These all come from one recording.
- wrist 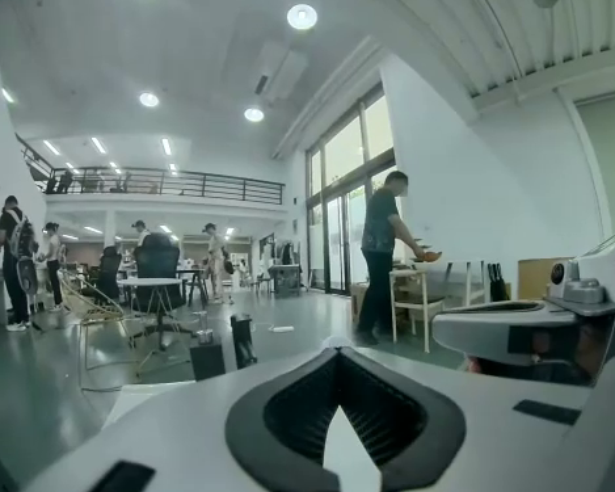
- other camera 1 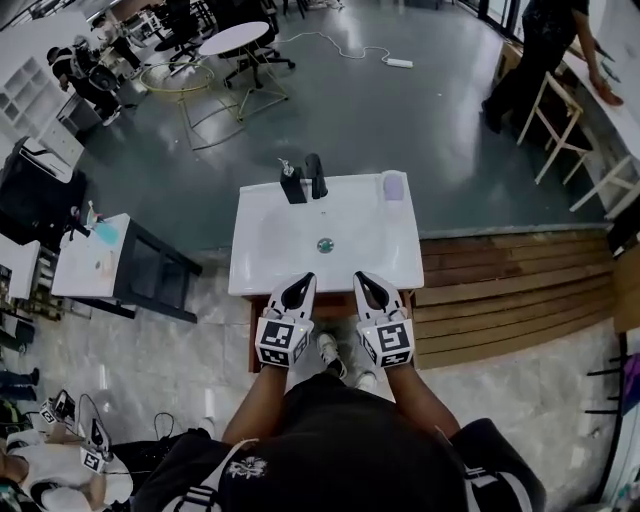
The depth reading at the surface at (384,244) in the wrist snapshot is 179 centimeters.
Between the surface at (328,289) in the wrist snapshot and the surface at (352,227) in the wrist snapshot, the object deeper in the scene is the surface at (328,289) in the wrist snapshot.
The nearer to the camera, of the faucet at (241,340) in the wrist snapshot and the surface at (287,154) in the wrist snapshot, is the faucet at (241,340) in the wrist snapshot.
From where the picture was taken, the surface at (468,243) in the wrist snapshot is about 184 centimeters away.
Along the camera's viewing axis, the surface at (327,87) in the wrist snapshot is 384 centimeters out.
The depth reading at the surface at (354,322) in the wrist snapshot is 241 centimeters.
